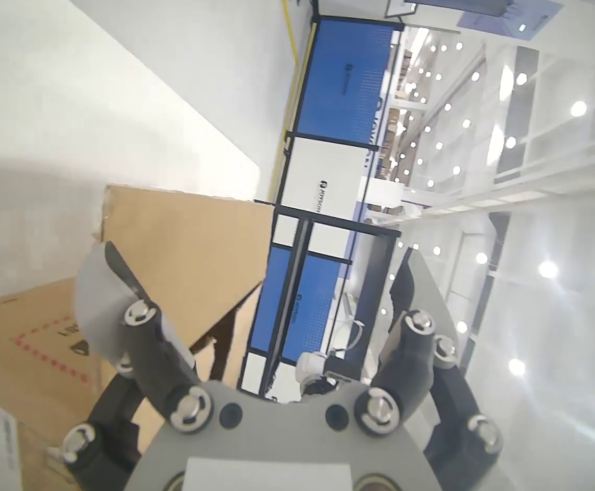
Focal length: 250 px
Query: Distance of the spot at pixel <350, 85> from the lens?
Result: 9.8 ft
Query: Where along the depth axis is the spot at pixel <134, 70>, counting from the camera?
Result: 0.8 ft
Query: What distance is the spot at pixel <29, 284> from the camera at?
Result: 0.6 ft
